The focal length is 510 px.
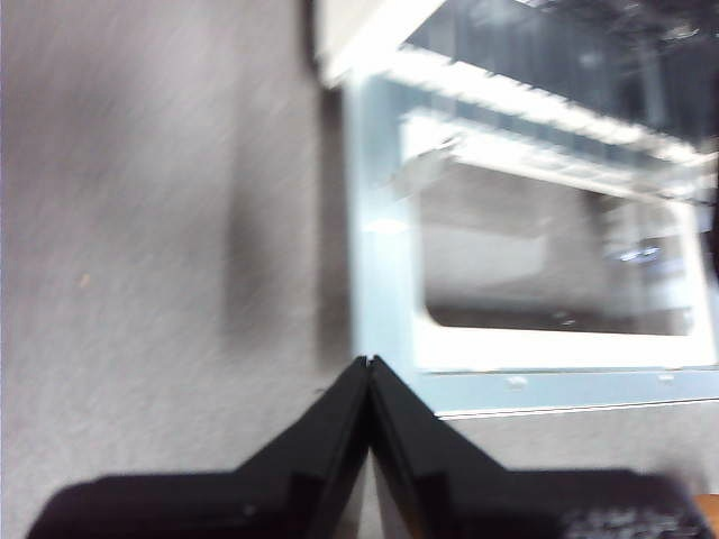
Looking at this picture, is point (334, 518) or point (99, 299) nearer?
point (334, 518)

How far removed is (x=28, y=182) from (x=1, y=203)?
1.3 cm

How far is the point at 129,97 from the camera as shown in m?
0.24

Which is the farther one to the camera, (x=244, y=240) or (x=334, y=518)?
(x=244, y=240)

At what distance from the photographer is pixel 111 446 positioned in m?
0.21

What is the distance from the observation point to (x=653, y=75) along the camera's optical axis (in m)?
0.35

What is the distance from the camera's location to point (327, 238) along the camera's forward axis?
10.79 inches

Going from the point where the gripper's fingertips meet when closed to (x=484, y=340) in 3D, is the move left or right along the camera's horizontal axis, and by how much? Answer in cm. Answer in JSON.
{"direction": "right", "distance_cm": 5.5}

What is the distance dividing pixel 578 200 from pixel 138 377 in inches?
12.33

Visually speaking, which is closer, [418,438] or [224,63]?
[418,438]

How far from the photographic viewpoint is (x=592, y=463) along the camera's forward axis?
1.120 ft

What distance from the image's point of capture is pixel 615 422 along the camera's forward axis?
35.7 cm

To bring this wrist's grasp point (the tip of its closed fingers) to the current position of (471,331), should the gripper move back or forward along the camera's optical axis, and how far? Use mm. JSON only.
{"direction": "forward", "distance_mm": 121}

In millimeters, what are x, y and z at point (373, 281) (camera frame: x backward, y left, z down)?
(-221, -2, 5)

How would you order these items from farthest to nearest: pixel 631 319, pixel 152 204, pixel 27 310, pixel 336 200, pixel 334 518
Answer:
pixel 631 319 > pixel 336 200 > pixel 152 204 > pixel 27 310 > pixel 334 518

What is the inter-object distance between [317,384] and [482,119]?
167mm

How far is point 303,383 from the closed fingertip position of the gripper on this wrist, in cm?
13.9

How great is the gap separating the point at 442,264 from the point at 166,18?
195 millimetres

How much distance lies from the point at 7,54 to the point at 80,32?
0.106 feet

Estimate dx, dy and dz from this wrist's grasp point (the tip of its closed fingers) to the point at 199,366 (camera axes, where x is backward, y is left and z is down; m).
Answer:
(-0.110, 0.078, 0.014)

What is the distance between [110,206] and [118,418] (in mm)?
91

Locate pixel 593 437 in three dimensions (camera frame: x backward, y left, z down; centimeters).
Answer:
(-34.6, -15.2, 11.3)

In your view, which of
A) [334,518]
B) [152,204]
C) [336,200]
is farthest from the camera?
[336,200]

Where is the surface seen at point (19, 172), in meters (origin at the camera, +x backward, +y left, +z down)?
(-0.211, 0.143, -0.040)

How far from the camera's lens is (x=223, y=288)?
24.3 cm

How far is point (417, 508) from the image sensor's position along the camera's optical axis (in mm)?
70

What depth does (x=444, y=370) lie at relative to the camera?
23.1cm
